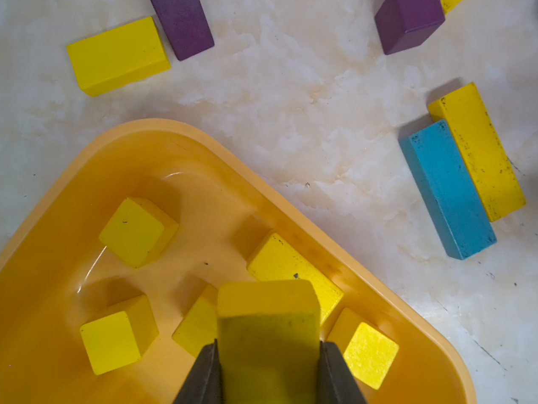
If a scanner bar swept this photo starting at its right side, which would it pass over sooner, the yellow block seen at (x=269, y=310) or the bar seen at (x=478, y=152)?
Answer: the bar
Putting the bar seen at (x=478, y=152) into the spot the yellow block seen at (x=269, y=310) currently occupies means moving it which way in the image, right or left?
Answer: left
If you read the image row by row starting at the top edge, which of the yellow block seen at (x=269, y=310) or the bar seen at (x=478, y=152) comes up first?
Answer: the bar
For someone standing behind the camera and looking the same way, is the orange-yellow tray seen at (x=162, y=128) to their left or right?
Answer: left
